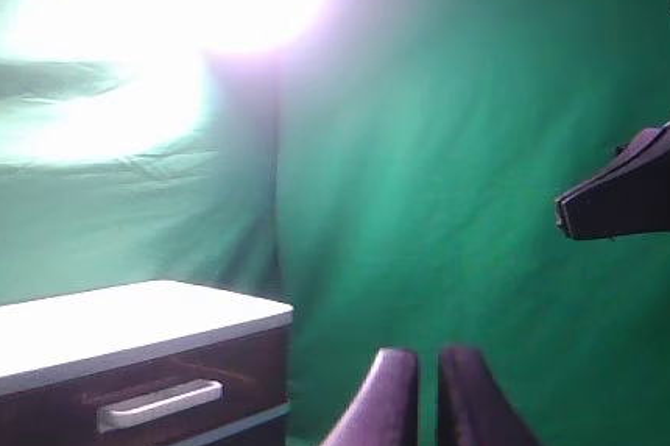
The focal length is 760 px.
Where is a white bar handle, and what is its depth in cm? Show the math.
Location: (158, 401)
Edge pixels: (99, 421), (222, 386)
Span in pixels = √((222 − 99)² + (421 − 386)²) = 128 px
Physical span ≈ 10.7 cm
Distance = focal length × physical span / span in pixels = 760 × 10.7 / 128 = 63.5 cm
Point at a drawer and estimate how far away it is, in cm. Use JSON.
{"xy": [108, 407], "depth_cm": 61.9}
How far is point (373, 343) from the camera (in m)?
0.971
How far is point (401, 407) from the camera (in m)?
0.096
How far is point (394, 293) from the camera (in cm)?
94.2
